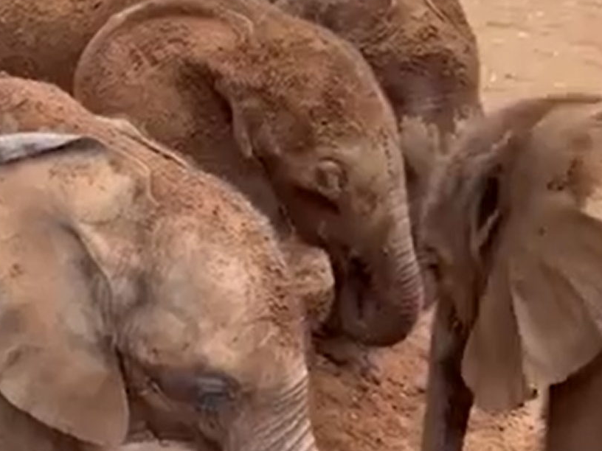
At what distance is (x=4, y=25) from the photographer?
407 centimetres

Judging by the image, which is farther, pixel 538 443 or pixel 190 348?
pixel 538 443

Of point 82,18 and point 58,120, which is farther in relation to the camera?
point 82,18

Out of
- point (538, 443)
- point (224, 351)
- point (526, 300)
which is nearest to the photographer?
point (224, 351)

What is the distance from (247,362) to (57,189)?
0.20 metres

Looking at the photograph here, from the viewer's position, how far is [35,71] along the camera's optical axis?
159 inches

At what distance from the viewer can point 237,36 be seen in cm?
390

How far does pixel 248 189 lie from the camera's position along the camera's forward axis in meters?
3.76

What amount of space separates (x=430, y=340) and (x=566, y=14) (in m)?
2.53

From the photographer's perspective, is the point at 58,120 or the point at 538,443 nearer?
the point at 58,120

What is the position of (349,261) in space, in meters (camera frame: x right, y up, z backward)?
(0.05, -0.04, -3.76)

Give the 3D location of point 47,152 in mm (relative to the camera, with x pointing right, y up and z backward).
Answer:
(-196, 56, -2670)

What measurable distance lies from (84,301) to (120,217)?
71 mm

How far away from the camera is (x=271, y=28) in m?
3.87

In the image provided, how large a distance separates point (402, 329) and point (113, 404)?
3.78 feet

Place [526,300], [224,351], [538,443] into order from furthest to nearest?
[538,443], [526,300], [224,351]

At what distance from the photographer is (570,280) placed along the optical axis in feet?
10.1

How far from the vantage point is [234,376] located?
260cm

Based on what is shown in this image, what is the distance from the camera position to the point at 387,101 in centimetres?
384

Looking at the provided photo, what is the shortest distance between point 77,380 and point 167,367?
0.07 metres

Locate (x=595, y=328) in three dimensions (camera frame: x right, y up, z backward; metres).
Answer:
(0.26, -0.09, -3.03)

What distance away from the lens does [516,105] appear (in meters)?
3.32

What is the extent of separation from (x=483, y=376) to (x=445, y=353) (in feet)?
0.50
